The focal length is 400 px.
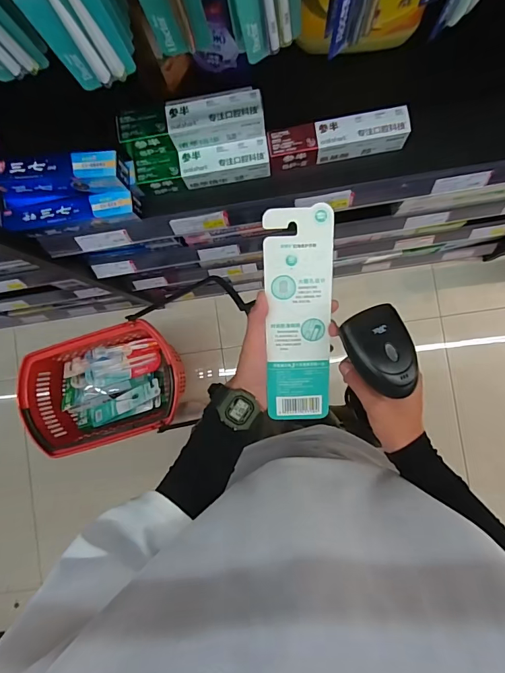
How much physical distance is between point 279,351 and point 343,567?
218mm

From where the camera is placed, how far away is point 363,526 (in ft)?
1.106

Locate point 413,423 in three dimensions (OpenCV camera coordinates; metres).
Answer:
(0.168, 0.091, 0.415)

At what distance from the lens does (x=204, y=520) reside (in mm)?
390

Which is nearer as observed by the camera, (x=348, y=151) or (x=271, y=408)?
(x=271, y=408)

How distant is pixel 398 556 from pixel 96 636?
213mm

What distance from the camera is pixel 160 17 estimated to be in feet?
1.411

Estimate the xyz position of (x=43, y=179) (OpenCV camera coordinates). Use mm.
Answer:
(-333, -250, 634)

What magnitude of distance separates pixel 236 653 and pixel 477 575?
0.578 feet

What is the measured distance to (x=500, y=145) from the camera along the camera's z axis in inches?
33.22

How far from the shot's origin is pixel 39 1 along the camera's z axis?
371 mm

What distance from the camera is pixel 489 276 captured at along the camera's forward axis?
138.0 centimetres

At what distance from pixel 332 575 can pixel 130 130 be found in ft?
2.081

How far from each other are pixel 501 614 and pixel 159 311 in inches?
52.68

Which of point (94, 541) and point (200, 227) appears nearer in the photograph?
point (94, 541)

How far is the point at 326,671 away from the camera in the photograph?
199 mm

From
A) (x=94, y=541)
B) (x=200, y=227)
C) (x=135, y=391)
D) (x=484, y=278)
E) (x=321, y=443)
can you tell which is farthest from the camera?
(x=484, y=278)

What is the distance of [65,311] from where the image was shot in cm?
141.5

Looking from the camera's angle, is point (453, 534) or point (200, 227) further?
point (200, 227)

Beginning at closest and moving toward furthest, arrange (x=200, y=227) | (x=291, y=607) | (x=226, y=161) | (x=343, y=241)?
(x=291, y=607)
(x=226, y=161)
(x=200, y=227)
(x=343, y=241)

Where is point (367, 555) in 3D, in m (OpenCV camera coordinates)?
(0.086, 0.164, 0.298)

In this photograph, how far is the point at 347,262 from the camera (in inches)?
47.04

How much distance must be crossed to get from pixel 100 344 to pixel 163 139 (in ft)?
2.484
